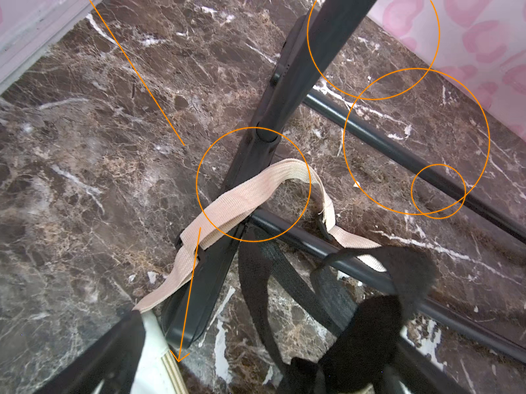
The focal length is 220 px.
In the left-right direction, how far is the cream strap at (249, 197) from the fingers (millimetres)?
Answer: 1 mm left
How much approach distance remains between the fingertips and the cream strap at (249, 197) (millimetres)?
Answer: Around 121 mm
